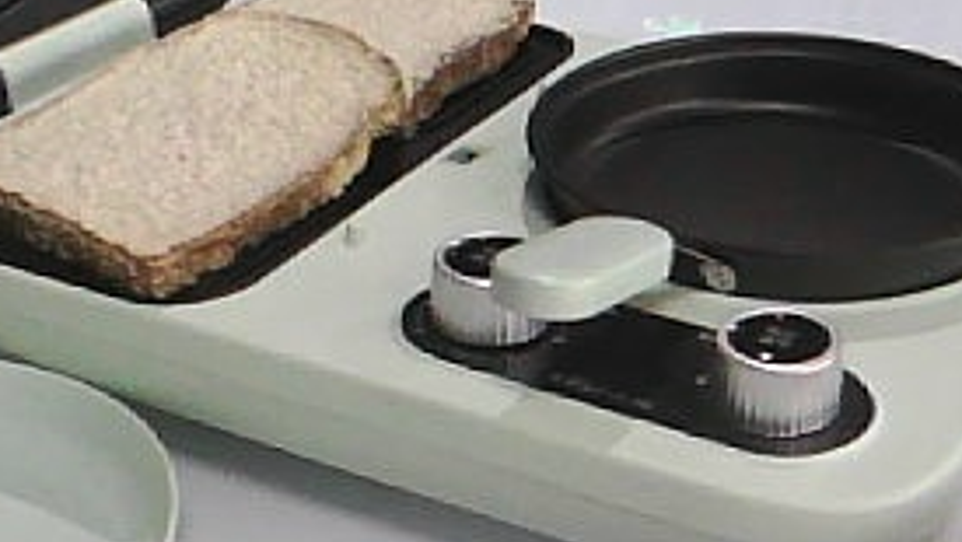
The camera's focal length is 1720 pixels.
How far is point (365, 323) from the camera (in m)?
0.478
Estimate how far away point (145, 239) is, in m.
0.494
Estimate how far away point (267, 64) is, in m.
0.579
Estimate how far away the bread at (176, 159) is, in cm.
57.8
